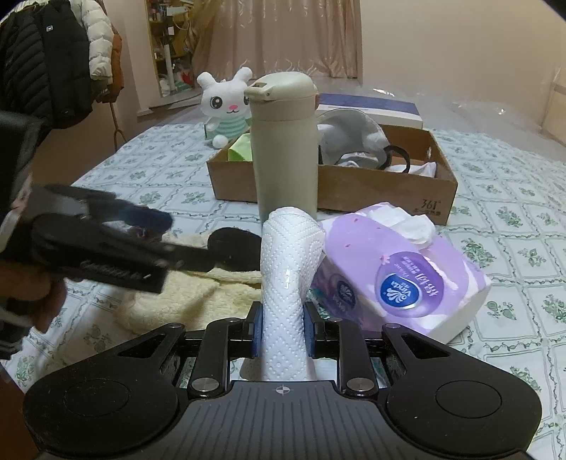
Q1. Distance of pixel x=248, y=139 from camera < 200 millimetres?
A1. no

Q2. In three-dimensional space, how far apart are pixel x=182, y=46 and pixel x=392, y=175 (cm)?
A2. It comes to 235.2 centimetres.

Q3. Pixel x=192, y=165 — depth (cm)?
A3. 50.7 centimetres.

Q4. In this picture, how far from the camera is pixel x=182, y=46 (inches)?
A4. 66.0 inches from the camera.

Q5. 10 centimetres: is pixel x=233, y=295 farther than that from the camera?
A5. yes

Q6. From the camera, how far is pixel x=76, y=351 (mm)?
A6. I'd estimate 196 millimetres.

